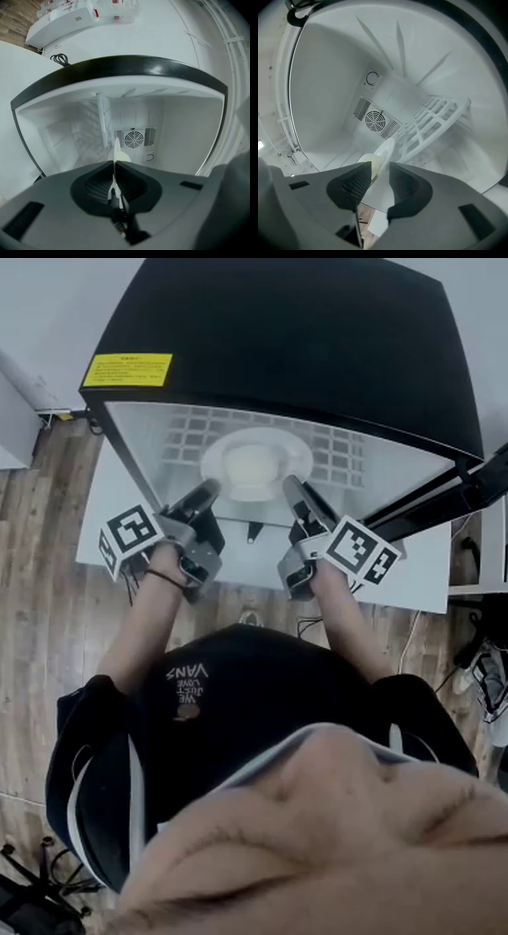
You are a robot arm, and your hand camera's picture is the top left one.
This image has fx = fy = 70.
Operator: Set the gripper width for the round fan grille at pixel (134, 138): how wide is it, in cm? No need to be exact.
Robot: The round fan grille at pixel (134, 138): about 8 cm.
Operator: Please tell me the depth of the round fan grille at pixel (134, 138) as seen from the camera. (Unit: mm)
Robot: Close to 296 mm.
